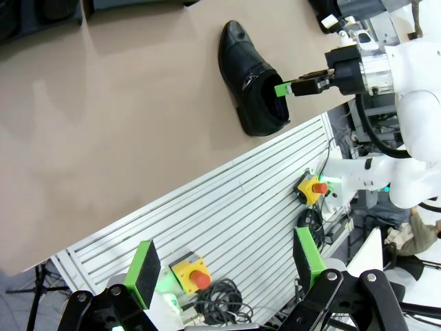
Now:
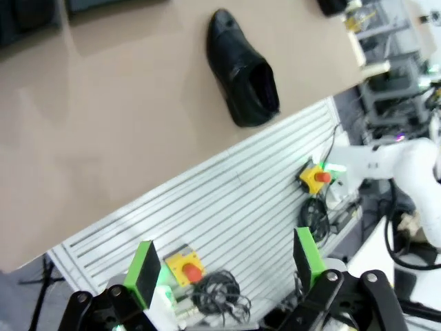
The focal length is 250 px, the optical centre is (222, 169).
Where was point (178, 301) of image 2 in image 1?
[184, 309]
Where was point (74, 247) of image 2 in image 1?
[78, 252]
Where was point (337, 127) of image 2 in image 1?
[331, 141]
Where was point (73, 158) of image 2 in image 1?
[90, 157]
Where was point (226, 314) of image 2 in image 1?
[229, 323]
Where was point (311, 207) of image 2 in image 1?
[307, 217]
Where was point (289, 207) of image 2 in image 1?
[287, 218]
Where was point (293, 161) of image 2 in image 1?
[291, 172]
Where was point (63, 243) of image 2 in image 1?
[68, 248]
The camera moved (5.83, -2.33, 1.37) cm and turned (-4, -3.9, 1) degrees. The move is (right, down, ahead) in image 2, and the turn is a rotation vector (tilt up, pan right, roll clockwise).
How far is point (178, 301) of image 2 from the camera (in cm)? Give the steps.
In image 1: (184, 309)
Lens distortion: too large to triangulate
Estimated depth ≈ 57.0 cm
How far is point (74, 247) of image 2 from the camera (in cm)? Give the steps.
In image 1: (78, 252)
Lens distortion: too large to triangulate
Estimated depth ≈ 49.1 cm
